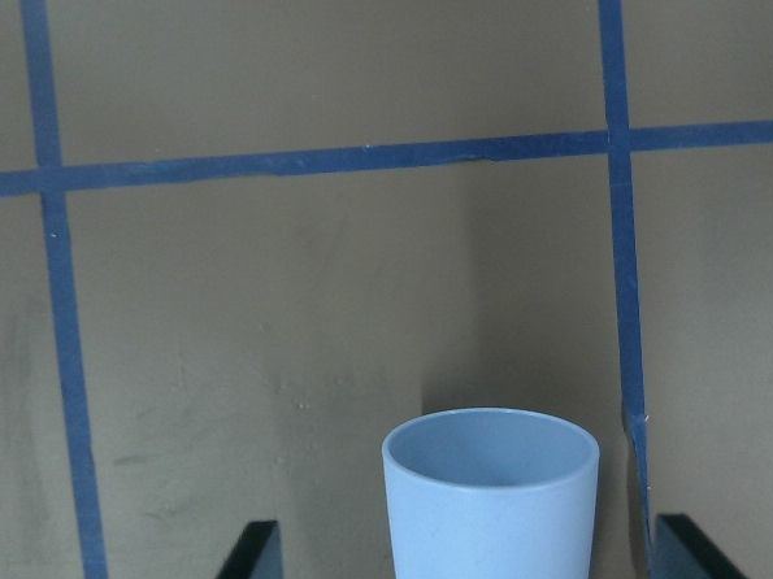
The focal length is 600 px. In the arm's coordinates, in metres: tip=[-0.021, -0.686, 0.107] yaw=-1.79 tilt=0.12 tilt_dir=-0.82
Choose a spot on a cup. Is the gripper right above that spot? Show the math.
Cup: pixel (463, 457)
Where the gripper would land: (450, 497)
Offset right in the picture ≈ 0.012 m
Offset up in the picture ≈ -0.003 m
Picture right, in the arm's axes = (cos(yaw), sin(yaw)) = (cos(-1.79), sin(-1.79)) = (-0.217, -0.976)
Picture up, in the arm's axes = (-sin(yaw), cos(yaw)) = (0.976, -0.217)
Move = offset right × picture right + offset up × picture up = 0.012 × (-0.217, -0.976) + (-0.003) × (0.976, -0.217) = (-0.006, -0.011) m
Target = tip + move = (-0.021, -0.686) + (-0.006, -0.011) = (-0.027, -0.697) m
Length of the move = √((-0.006)² + (-0.011)²) = 0.013 m
Lined up (within 0.02 m)? 0.013 < 0.02, so yes
